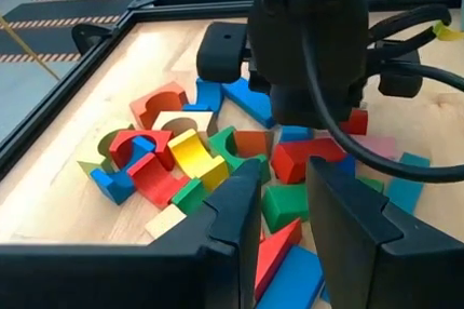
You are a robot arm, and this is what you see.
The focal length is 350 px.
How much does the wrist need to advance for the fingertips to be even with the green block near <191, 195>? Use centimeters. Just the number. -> 16.1
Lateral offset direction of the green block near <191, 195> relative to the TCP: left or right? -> left
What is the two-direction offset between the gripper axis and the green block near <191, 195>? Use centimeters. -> left 6.1, down 10.7
